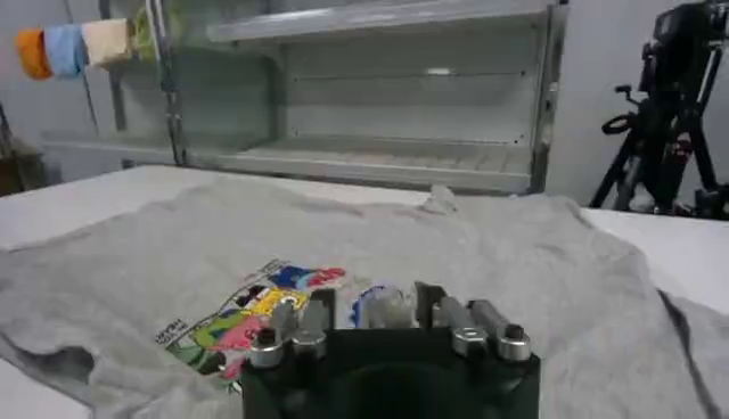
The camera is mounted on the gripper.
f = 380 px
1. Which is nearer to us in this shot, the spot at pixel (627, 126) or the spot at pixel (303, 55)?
the spot at pixel (627, 126)
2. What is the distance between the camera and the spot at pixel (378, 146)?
47.4 inches
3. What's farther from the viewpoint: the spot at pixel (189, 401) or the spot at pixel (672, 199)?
the spot at pixel (672, 199)
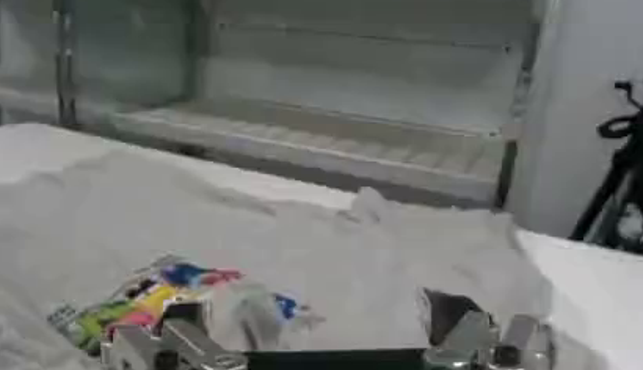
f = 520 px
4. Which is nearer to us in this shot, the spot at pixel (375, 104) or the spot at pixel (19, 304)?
the spot at pixel (19, 304)
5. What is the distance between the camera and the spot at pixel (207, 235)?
18.9 inches
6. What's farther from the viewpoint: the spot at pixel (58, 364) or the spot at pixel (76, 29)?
the spot at pixel (76, 29)
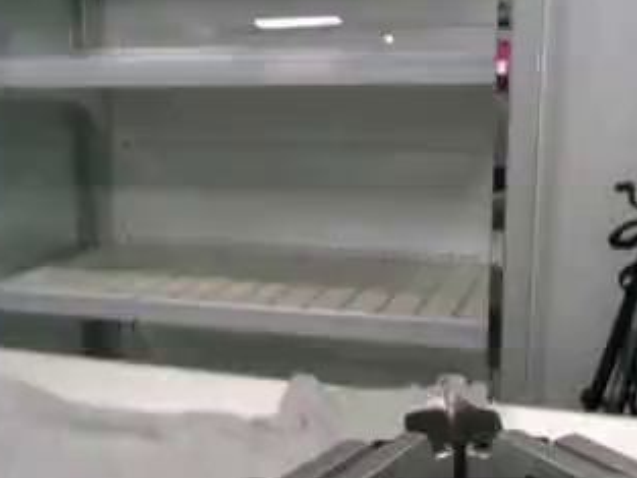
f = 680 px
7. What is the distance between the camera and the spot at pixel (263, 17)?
54.6 inches
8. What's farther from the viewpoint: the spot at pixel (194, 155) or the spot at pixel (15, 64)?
the spot at pixel (194, 155)
